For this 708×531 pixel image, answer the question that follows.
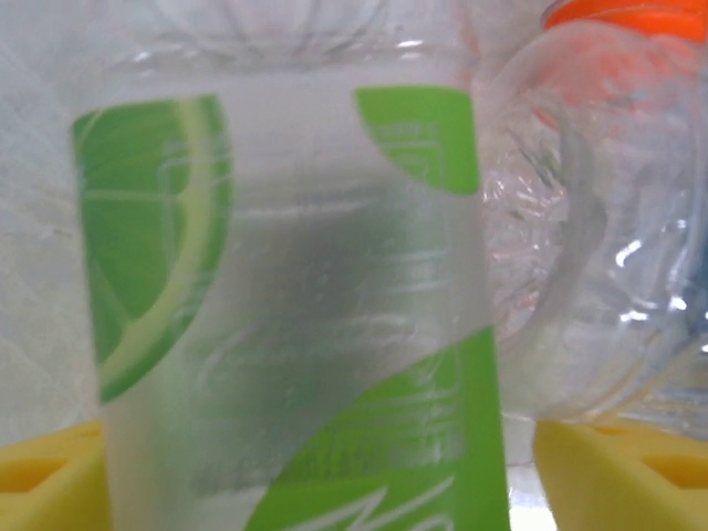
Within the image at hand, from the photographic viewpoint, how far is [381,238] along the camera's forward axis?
50 millimetres

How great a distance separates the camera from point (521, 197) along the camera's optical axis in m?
0.099

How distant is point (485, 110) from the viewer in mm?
106

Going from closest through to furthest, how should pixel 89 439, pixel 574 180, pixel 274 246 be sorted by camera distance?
1. pixel 274 246
2. pixel 89 439
3. pixel 574 180

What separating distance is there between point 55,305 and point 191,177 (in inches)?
2.97

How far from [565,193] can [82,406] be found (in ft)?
0.399

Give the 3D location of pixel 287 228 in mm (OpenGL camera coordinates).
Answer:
(-7, 4, -49)

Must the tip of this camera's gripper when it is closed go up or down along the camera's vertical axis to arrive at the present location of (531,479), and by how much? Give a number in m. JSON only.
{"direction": "down", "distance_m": 0.020}

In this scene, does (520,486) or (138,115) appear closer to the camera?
(138,115)

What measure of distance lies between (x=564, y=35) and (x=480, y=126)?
27 mm

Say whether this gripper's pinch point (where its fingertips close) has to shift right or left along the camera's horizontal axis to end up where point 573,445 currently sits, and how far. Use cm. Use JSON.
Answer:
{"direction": "right", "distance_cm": 3.9}

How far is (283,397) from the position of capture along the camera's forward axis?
49 mm

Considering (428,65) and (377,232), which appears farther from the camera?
(428,65)

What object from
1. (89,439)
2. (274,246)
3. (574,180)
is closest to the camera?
(274,246)

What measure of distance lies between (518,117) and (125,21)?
9.6 centimetres

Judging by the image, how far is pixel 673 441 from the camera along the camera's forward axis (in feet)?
0.237

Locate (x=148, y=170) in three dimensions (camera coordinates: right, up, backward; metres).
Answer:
(-0.022, 0.011, -0.048)

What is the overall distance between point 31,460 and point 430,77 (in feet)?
0.374

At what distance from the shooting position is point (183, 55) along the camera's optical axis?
0.338 ft

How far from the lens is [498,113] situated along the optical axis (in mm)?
104

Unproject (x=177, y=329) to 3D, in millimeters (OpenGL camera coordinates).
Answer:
(-19, -7, -49)

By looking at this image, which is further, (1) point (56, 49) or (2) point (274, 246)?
(1) point (56, 49)

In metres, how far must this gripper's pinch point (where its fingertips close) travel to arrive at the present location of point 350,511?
0.045

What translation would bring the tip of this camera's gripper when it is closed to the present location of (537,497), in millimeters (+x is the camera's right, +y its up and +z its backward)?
(48, -25, -19)

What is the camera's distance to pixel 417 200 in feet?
0.166

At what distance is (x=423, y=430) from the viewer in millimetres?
50

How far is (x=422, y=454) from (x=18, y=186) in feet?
0.349
